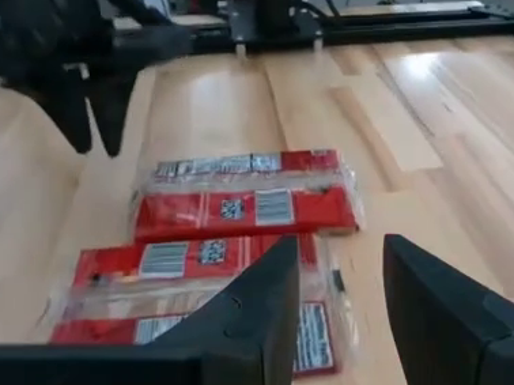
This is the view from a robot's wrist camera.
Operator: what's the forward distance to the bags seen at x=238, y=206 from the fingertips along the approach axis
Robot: 203mm.
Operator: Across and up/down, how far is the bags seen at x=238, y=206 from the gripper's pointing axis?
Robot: 59mm to the left; 81mm down.
